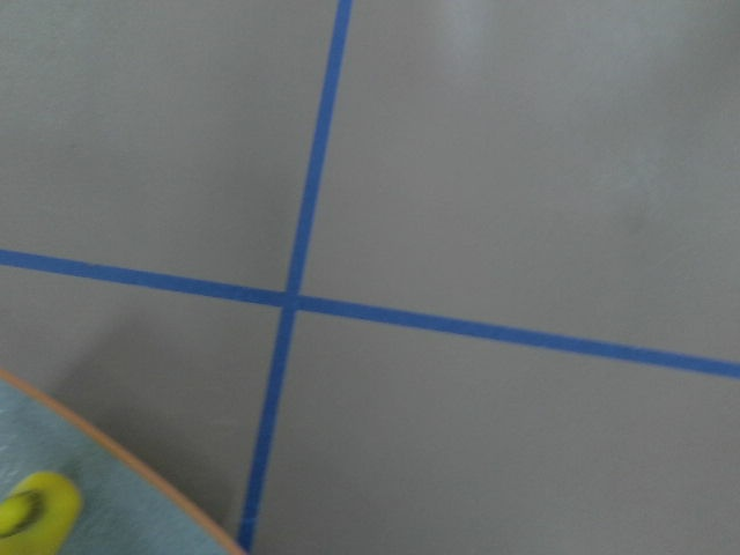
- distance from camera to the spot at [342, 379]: 34.7 centimeters
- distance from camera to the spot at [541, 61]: 39.3 centimeters
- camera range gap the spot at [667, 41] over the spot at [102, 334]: 6.4 centimeters
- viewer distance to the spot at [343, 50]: 38.3 centimeters
